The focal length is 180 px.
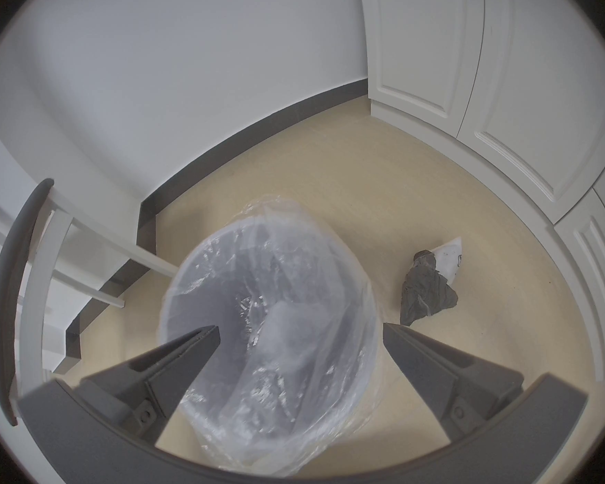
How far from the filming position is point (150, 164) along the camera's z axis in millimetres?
520

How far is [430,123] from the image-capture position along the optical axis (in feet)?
1.48

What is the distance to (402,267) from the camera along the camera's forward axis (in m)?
0.37

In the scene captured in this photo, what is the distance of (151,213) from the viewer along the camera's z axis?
0.63 m

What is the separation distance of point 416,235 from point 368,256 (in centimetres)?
13.8

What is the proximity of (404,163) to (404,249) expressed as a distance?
317 millimetres

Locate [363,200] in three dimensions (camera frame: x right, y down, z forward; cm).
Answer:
(17.0, -11.6, 47.4)

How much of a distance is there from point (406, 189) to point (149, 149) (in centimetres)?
89.1

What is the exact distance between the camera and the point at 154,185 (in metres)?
0.58

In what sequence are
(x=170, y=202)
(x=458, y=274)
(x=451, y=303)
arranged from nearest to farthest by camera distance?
1. (x=451, y=303)
2. (x=458, y=274)
3. (x=170, y=202)

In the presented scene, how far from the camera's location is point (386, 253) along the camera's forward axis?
39.3 centimetres

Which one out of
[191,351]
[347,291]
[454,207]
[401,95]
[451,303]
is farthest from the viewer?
[401,95]

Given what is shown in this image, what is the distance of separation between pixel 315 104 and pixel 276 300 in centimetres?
88.3

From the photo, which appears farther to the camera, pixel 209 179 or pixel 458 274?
pixel 209 179

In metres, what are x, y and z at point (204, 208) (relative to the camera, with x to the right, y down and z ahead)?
(-0.362, -0.123, 0.600)

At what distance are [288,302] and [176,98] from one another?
2.392 ft

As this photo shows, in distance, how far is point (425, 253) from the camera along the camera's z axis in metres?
0.33

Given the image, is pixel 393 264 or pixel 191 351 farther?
pixel 393 264

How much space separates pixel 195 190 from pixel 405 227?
0.79 meters

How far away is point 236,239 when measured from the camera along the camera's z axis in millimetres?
204

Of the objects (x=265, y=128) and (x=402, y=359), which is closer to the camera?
(x=402, y=359)

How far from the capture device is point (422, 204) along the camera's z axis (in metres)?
0.43

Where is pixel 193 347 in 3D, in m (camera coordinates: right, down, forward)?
(-0.046, 0.045, 0.061)
